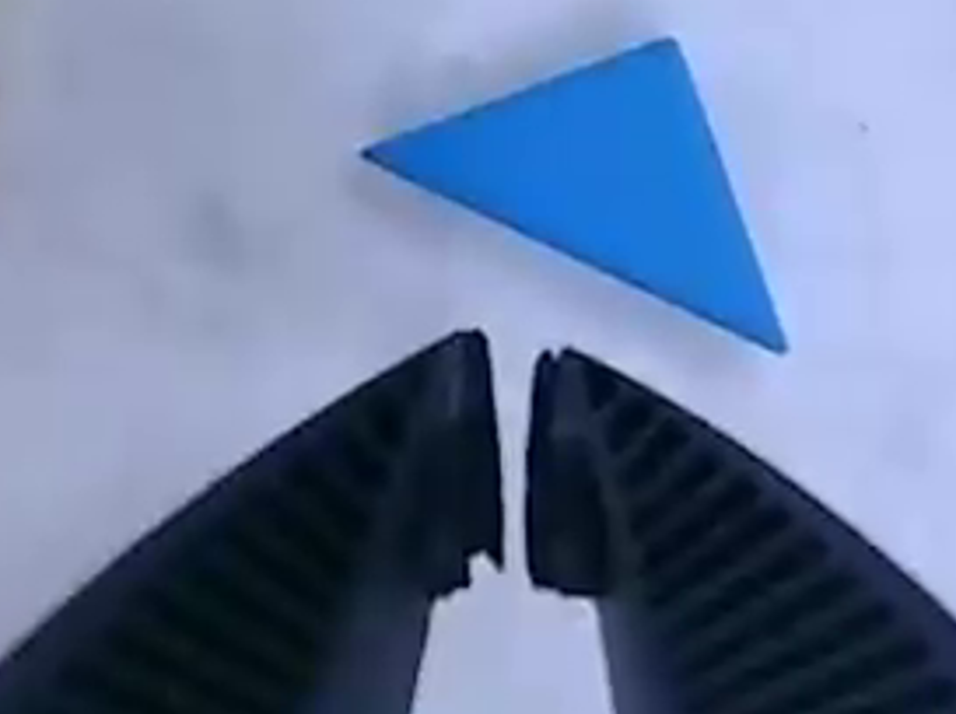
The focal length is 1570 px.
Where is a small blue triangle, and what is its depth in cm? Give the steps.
Pixel: (593, 162)
Edges: (574, 254), (673, 42)
Apparent size = √((673 - 574)² + (254 - 42)²) = 234 px
Physical size ≈ 2.4 cm
Distance from the camera = focal length · physical size / apparent size = 1570 · 2.4 / 234 = 16.1 cm
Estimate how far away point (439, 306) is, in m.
0.168
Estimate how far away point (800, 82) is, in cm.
16.7
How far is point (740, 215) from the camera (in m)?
0.161
